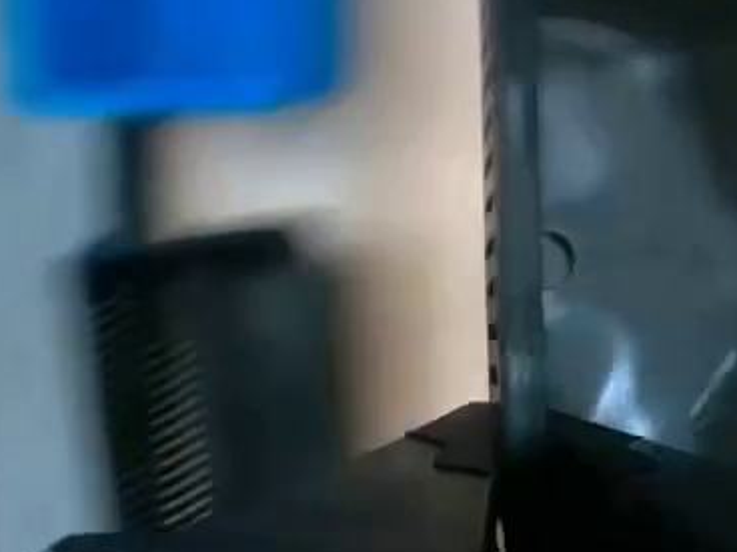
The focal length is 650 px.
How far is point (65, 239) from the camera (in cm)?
35.0
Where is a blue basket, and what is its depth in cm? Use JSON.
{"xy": [149, 35], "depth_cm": 29.0}
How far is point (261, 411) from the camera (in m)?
0.309
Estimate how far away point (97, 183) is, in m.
0.335
